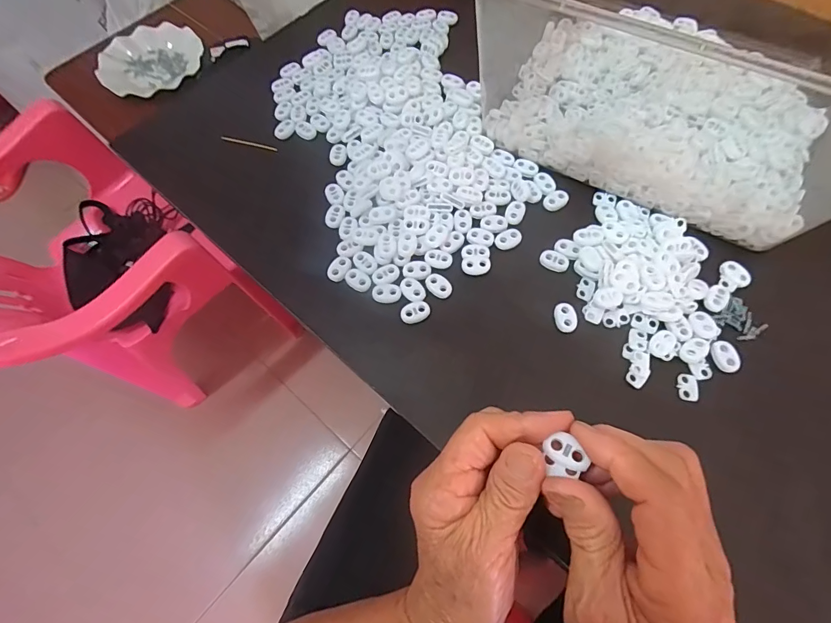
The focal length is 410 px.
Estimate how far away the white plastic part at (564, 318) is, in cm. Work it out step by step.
Edge pixels: (565, 302), (565, 333)
Physical size ≈ 2.3 cm
Size in pixels = 333 − 302 = 31 px
Depth = focal length × physical size / size in pixels = 410 × 2.3 / 31 = 30.4 cm
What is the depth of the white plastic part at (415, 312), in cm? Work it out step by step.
Edge pixels: (400, 312), (430, 312)
Physical size ≈ 2.3 cm
Size in pixels = 430 − 400 = 30 px
Depth = focal length × physical size / size in pixels = 410 × 2.3 / 30 = 31.4 cm
